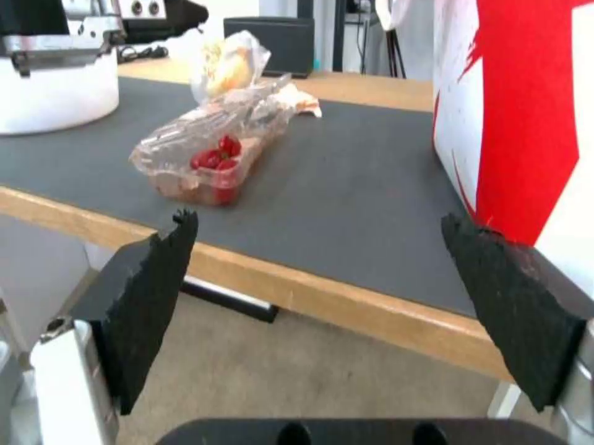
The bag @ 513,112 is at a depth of 15.3 centimeters.
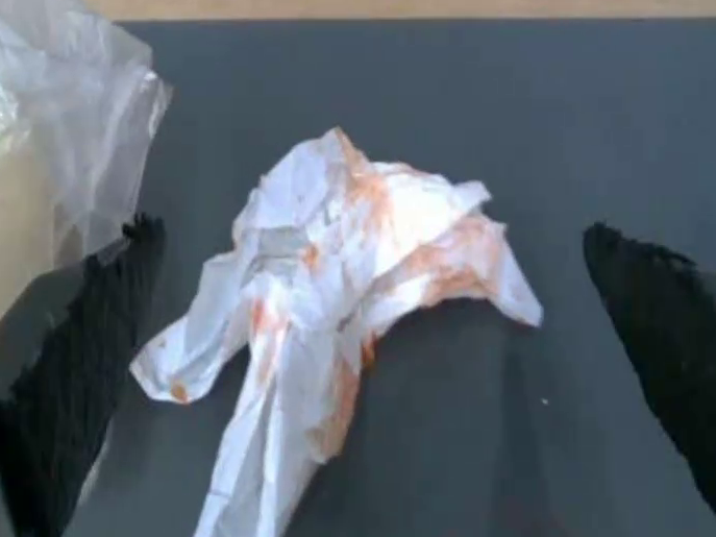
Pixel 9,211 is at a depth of 9.0 centimeters.
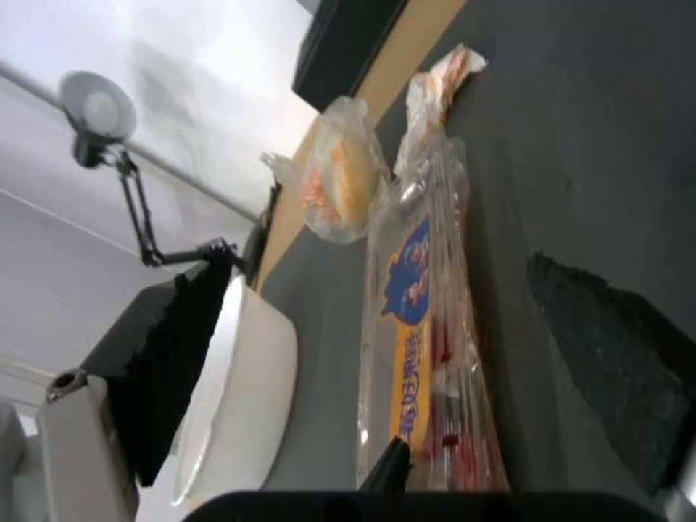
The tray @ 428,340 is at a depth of 22.4 centimeters.
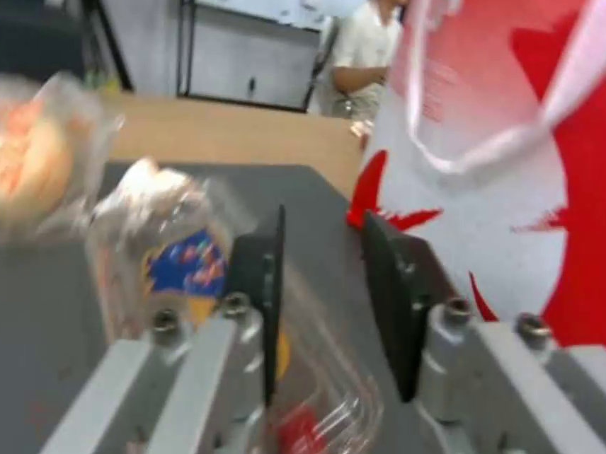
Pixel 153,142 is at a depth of 47.9 centimeters.
